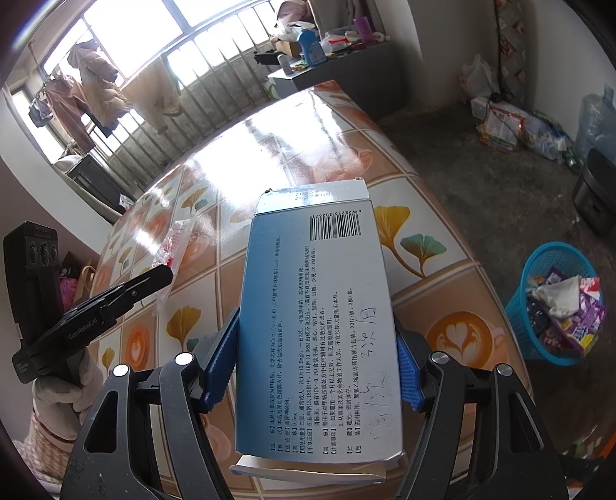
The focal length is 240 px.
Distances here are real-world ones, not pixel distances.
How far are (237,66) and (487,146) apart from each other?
2.12m

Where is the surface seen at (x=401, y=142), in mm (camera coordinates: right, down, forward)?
(380, -485, 924)

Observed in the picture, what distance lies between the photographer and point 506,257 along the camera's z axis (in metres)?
0.53

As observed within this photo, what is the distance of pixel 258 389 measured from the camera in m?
0.08

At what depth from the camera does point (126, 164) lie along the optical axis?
1.88 m

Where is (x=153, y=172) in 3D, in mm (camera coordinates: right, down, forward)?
(-1807, -903, 2106)

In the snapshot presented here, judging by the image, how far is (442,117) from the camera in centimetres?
93.4

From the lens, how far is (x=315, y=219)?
120mm

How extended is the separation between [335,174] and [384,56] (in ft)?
3.63

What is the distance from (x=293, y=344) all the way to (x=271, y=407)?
0.093ft

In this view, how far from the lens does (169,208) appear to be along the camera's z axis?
33.8 cm

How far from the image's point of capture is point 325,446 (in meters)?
0.07

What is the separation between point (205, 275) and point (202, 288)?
0.049 ft

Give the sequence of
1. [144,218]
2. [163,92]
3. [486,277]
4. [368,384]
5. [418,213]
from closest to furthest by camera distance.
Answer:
[368,384], [486,277], [418,213], [144,218], [163,92]

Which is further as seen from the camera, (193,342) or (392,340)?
(193,342)

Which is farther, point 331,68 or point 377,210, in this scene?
point 331,68

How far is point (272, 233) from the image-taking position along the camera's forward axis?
122mm

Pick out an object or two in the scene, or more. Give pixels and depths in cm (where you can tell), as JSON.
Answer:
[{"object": "blue plastic basket", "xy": [539, 308]}, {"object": "blue-and-white cardboard medicine box", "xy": [316, 319], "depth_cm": 9.3}]
